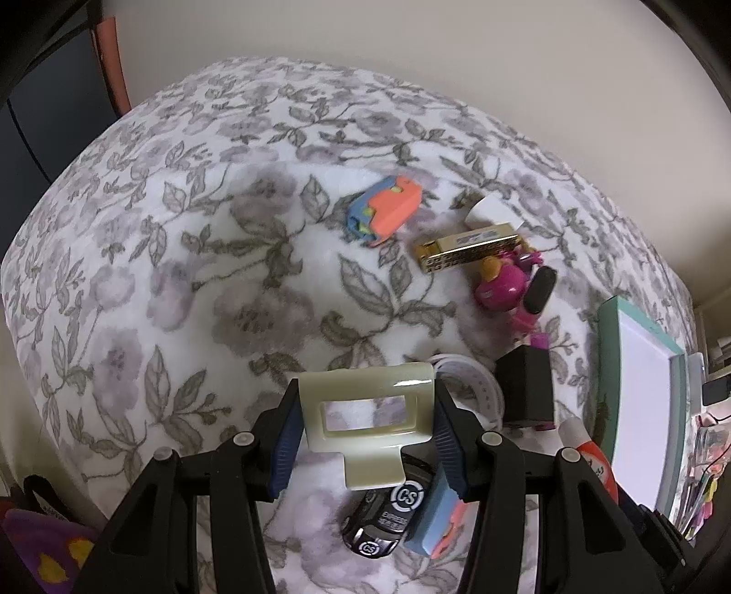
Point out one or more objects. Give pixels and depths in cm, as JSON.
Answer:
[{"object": "black toy car", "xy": [384, 525], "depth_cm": 12.2}, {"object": "flowered blanket", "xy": [160, 255], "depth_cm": 19.0}, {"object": "gold harmonica", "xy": [468, 246], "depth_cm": 19.2}, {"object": "pink toy", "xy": [502, 285], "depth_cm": 18.1}, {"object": "cream plastic clip", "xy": [365, 411], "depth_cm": 16.9}]

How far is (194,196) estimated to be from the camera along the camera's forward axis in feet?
0.710

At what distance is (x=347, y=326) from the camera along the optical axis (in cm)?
18.9

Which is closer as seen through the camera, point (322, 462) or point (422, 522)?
point (422, 522)

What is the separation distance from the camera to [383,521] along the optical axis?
0.403 feet

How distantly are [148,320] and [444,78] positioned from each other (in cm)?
54.0

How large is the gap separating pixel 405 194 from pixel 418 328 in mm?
112

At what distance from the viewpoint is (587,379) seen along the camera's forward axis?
0.196m

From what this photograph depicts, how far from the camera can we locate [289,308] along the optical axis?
0.188m

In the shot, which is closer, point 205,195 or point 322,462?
point 322,462

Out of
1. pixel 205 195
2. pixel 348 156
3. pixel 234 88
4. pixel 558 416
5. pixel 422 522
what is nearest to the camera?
pixel 422 522

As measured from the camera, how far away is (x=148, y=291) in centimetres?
17.8

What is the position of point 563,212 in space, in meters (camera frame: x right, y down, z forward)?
(0.252, -0.129, 0.274)

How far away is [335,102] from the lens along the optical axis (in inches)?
12.08

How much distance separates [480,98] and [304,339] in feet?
1.570

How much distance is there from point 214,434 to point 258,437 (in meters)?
0.103

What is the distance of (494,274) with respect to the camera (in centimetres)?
18.4

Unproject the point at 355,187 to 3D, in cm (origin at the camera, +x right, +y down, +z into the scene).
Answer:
(-0.8, -11.3, 23.2)
